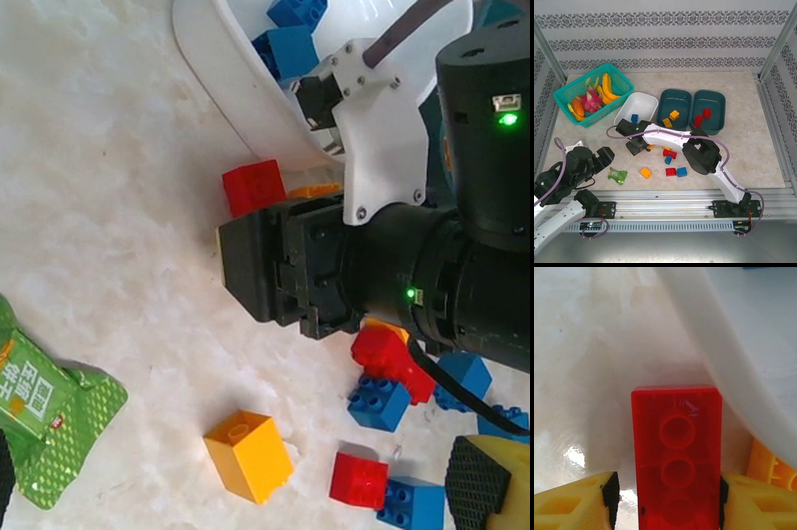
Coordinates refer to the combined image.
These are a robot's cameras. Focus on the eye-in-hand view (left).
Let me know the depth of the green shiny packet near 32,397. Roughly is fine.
23 centimeters
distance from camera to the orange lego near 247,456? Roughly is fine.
29 centimeters
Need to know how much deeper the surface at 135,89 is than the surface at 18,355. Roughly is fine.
7 centimeters
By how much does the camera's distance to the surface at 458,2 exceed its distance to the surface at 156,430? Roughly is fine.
13 centimeters
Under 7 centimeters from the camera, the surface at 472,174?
No
